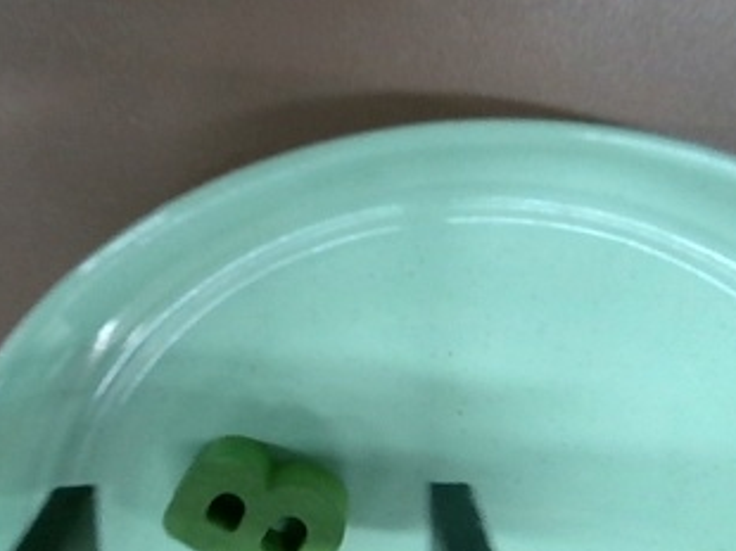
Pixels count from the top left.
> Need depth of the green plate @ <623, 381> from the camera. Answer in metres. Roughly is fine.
0.17 metres
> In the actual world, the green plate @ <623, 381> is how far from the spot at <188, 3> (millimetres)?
100 millimetres
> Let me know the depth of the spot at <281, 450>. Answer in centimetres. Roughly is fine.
17 centimetres
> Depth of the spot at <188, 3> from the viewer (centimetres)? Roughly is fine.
15 centimetres
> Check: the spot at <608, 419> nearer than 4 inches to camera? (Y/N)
N
